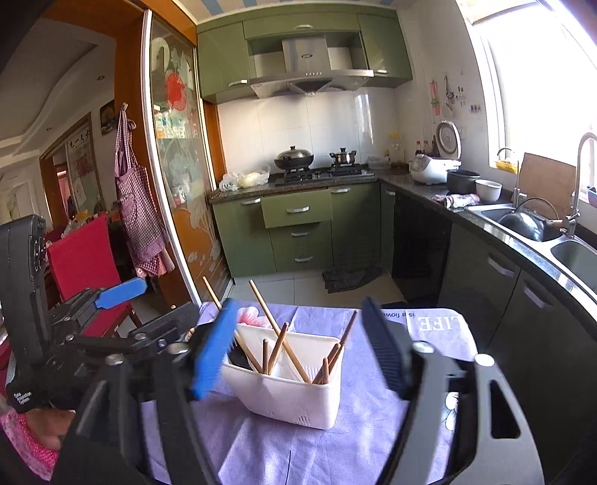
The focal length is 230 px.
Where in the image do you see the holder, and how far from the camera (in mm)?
[291,391], 200 mm

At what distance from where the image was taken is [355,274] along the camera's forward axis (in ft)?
6.16

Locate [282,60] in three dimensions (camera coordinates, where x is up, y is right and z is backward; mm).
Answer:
(1739, -134, -1627)

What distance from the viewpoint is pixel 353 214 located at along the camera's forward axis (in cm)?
168.4

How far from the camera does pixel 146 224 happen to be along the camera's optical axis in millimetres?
1054

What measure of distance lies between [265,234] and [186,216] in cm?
63.4

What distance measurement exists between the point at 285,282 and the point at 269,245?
0.37m

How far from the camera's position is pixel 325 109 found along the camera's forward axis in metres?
1.87

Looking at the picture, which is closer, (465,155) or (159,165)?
(159,165)

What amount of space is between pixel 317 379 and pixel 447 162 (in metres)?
1.42

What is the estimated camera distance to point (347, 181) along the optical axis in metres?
1.59

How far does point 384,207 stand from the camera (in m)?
1.59

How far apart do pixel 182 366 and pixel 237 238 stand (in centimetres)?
175.6

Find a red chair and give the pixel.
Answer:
[82, 261]

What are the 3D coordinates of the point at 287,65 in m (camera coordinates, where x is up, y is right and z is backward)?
(1.456, -0.076, -1.435)

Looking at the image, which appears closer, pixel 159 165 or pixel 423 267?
pixel 159 165

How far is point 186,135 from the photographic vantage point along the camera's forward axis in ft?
4.34

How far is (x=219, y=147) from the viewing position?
1.90 metres
